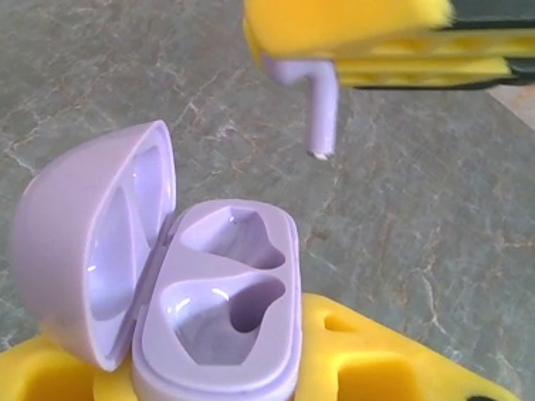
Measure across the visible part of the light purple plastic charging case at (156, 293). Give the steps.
Real span ≈ 3.5 cm
Edge pixels: (22, 297), (299, 290)
Span in pixels = √((299 − 22)² + (297 − 290)²) = 277 px
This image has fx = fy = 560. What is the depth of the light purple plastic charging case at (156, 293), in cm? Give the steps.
Depth = focal length × real span / span in pixels = 560 × 3.5 / 277 = 7.1 cm
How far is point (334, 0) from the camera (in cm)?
10.5
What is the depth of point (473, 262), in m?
0.42
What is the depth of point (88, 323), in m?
0.06
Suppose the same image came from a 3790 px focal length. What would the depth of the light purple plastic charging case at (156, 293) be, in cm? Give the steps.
Depth = focal length × real span / span in pixels = 3790 × 3.5 / 277 = 47.9 cm
